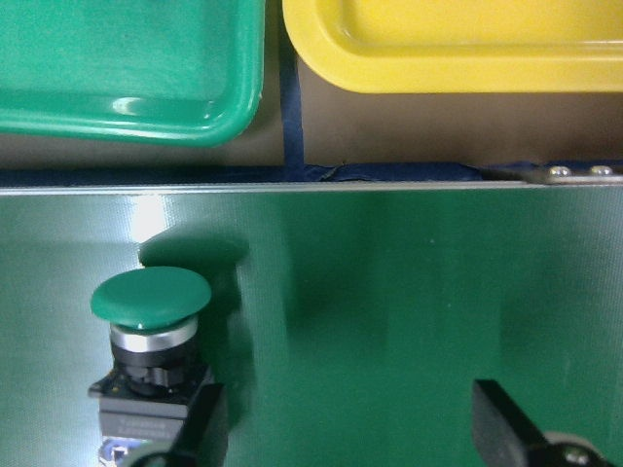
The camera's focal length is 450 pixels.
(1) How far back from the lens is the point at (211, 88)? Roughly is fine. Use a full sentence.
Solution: Relative to the camera, the point at (211, 88) sits at a depth of 0.22 meters.
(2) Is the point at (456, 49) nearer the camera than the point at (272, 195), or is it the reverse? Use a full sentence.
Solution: In the comparison between the point at (456, 49) and the point at (272, 195), the closer to the camera is the point at (272, 195).
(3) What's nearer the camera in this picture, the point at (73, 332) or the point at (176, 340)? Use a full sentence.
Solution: Comparing the point at (73, 332) with the point at (176, 340), the nearer to the camera is the point at (176, 340).
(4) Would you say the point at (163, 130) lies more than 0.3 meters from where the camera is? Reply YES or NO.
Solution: NO
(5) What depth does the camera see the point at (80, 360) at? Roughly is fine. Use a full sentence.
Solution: The distance between the lens and the point at (80, 360) is 0.18 meters.
